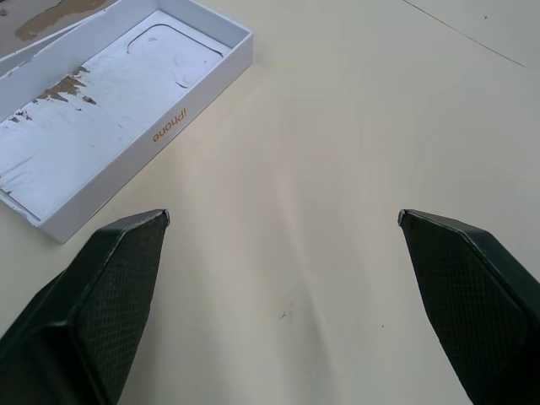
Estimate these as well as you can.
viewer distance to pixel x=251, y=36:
228mm
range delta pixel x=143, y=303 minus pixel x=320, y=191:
-121mm
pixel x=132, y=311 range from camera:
73mm
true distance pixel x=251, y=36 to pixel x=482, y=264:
213mm
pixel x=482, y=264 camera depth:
64mm
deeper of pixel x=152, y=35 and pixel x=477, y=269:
Pixel x=152, y=35
